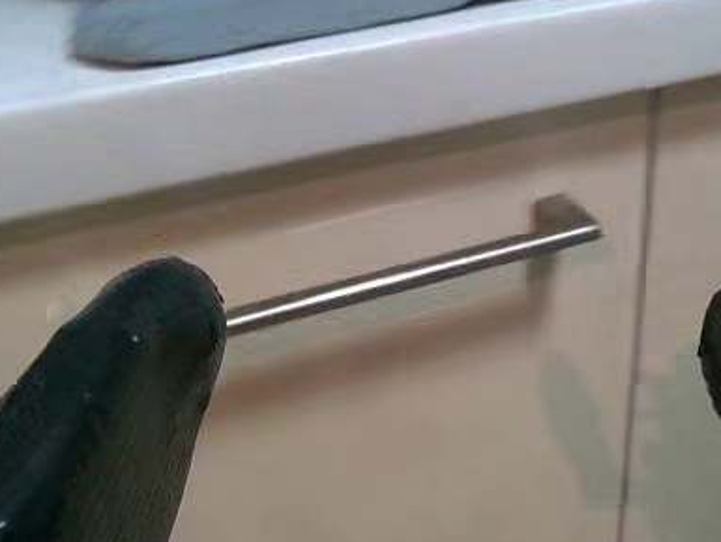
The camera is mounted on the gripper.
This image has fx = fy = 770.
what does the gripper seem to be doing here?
reaching for a handle, maybe to open it
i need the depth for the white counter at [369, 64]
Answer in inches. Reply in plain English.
Looks like 9.7 in.
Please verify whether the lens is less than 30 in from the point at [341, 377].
Yep.
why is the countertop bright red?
the countertop isn't red, it's white.
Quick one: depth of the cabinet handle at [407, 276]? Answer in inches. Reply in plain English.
Somewhere near 11.3 in.
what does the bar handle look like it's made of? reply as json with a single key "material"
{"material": "metal"}
